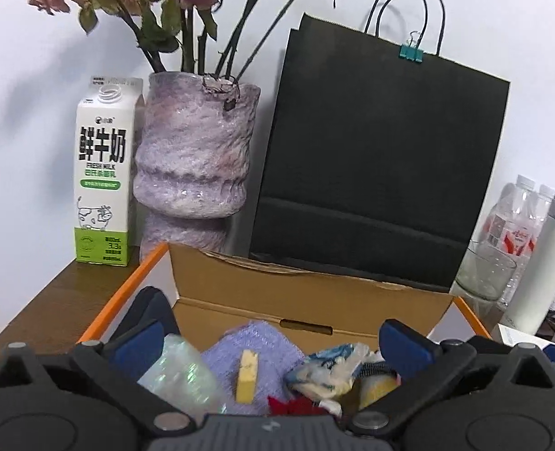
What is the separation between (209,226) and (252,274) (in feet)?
0.253

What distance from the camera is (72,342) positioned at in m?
0.260

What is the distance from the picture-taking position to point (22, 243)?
496 millimetres

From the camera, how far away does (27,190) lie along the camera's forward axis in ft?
1.522

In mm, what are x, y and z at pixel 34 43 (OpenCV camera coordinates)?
(-388, -298, 384)

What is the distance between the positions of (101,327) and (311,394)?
15.7 centimetres

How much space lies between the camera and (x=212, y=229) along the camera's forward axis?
38.3 centimetres

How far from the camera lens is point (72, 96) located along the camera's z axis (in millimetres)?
418

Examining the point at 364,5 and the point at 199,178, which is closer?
the point at 199,178

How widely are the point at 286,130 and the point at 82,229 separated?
27.1 centimetres

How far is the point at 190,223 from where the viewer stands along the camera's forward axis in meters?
0.362

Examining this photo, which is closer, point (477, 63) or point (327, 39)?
point (327, 39)

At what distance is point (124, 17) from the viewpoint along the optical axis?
266 mm

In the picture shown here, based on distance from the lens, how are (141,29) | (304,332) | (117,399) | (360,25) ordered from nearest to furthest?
(117,399)
(141,29)
(304,332)
(360,25)

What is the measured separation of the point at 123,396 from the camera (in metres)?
0.064

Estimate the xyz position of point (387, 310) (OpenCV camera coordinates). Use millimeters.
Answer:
(122, 93, 353)

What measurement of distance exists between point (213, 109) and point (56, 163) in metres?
0.317

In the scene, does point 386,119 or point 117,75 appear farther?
point 117,75

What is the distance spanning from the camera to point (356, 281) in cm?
34.2

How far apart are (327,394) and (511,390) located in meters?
0.188

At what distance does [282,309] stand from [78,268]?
25.8cm

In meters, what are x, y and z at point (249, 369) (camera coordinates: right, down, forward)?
(-0.017, 0.090, 0.200)

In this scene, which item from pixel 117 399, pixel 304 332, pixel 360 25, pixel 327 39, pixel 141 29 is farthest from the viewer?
pixel 360 25
